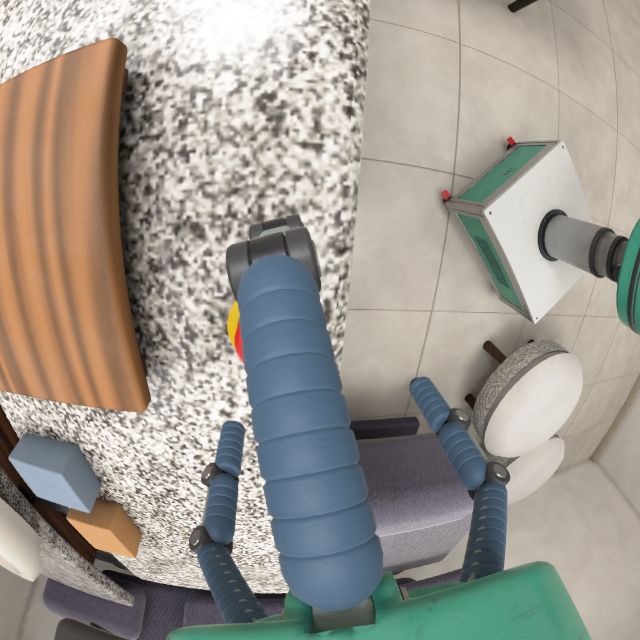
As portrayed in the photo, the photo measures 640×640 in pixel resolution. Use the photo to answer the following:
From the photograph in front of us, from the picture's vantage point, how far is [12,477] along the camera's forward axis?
556 mm

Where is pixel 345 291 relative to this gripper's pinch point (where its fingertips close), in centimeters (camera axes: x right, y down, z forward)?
(2.2, -4.6, 5.9)

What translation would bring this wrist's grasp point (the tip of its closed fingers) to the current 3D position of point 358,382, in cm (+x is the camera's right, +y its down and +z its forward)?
(18.4, 26.9, 124.7)

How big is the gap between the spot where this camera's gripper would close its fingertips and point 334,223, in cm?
9.5

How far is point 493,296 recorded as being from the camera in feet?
4.30

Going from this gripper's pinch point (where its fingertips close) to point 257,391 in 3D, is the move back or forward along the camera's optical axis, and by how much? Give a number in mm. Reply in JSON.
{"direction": "back", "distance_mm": 129}

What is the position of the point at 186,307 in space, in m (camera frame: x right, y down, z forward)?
(-0.098, -0.009, 0.212)

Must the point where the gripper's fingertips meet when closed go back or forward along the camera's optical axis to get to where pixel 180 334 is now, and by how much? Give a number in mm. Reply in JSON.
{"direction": "forward", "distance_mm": 46}

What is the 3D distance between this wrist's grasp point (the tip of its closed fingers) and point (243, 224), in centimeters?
10.1

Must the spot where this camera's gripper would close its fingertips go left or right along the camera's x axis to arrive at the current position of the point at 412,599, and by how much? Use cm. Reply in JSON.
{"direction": "right", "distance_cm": 1.6}

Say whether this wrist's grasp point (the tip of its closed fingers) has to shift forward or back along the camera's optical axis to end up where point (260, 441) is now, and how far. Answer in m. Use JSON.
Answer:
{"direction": "back", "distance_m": 0.130}

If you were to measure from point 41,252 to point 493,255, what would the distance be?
1.19 m

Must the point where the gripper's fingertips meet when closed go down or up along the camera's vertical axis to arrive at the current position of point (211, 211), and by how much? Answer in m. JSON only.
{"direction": "up", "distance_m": 0.096}

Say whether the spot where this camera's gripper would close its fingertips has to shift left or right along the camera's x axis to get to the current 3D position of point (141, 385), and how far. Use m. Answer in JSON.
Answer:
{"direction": "left", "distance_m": 0.128}

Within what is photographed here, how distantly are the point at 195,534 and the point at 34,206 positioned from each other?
213mm

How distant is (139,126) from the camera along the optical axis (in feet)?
0.50

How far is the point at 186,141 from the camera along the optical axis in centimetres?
16.3

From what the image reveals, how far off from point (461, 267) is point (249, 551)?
4.145ft

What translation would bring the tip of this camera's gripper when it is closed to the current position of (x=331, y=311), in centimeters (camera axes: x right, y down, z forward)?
(1.2, -3.1, 5.5)

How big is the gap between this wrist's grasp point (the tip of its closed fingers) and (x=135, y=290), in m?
0.14
